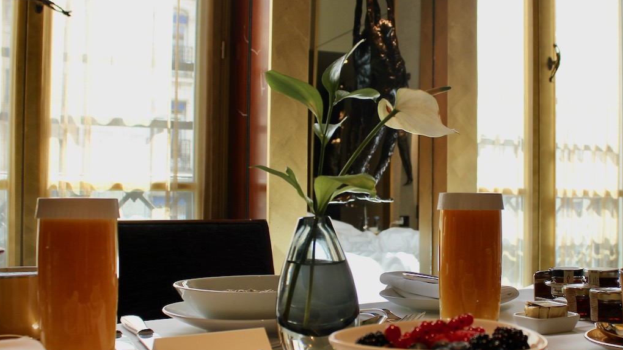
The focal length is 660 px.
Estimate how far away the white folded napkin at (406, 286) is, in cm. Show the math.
Opposite edges: (379, 278), (438, 287)
Physical span: about 9.7 cm
Apparent span = sqrt((438 - 379)^2 + (287 - 278)^2) = 60 px
Depth = focal length * physical span / apparent span = 660 * 9.7 / 60 = 106.7 cm
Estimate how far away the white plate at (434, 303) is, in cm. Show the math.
Opposite edges: (379, 294), (519, 293)
Physical span: about 21.8 cm
Apparent span = sqrt((519 - 379)^2 + (294 - 293)^2) = 140 px
Depth = focal length * physical span / apparent span = 660 * 21.8 / 140 = 102.8 cm
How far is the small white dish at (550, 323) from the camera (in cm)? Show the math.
Opposite edges: (513, 321), (579, 319)
Physical span: about 8.5 cm
Apparent span = sqrt((579 - 513)^2 + (321 - 319)^2) = 66 px
Depth = focal length * physical span / apparent span = 660 * 8.5 / 66 = 85.0 cm
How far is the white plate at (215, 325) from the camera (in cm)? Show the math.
Opposite edges: (162, 309), (276, 332)
Physical span: about 14.5 cm
Apparent span = sqrt((276 - 162)^2 + (332 - 309)^2) = 116 px
Depth = focal length * physical span / apparent span = 660 * 14.5 / 116 = 82.5 cm
